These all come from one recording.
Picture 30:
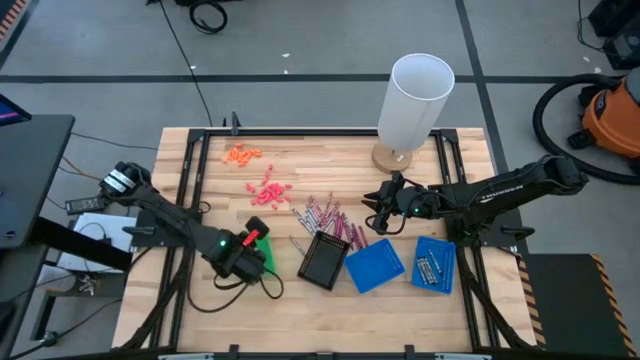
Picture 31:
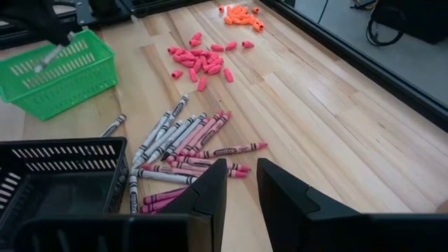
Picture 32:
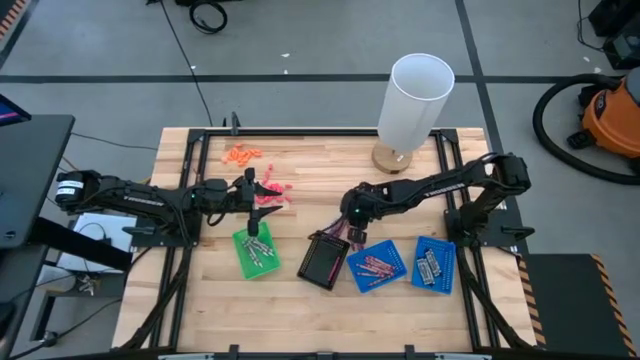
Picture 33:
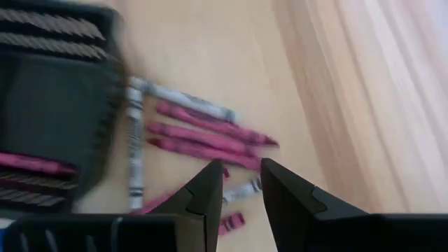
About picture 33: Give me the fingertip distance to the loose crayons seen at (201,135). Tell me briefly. Looks like 2.3 inches.
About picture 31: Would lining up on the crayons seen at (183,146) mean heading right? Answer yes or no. No.
